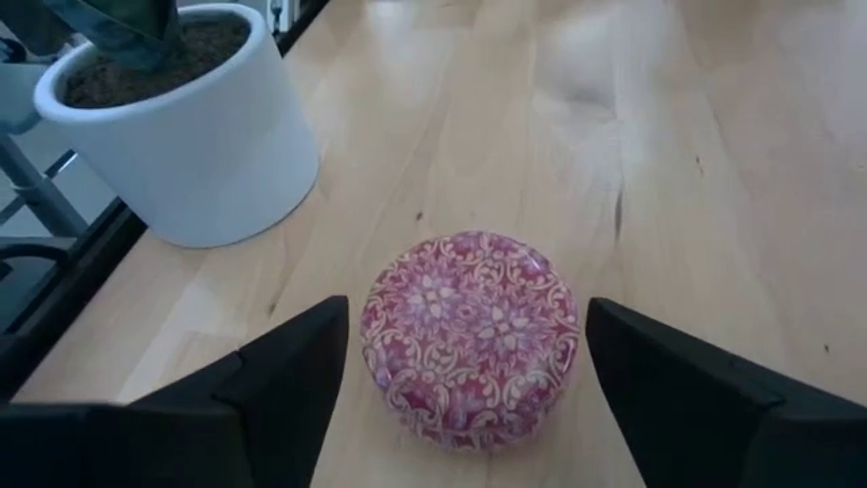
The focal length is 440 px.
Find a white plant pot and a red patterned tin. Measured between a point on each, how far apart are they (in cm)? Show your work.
White plant pot: pixel (191, 129), depth ≈ 16.7 cm
Red patterned tin: pixel (470, 334), depth ≈ 10.8 cm
Offset in the image plane ≈ 12.1 cm
Depth offset = 16.7 - 10.8 = 5.9 cm
Distance = √(offset in the image plane² + depth offset²) = √(12.1² + 5.9²) = 13.5 cm
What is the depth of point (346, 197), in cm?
22.1
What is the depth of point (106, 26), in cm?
16.0
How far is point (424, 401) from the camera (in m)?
0.10
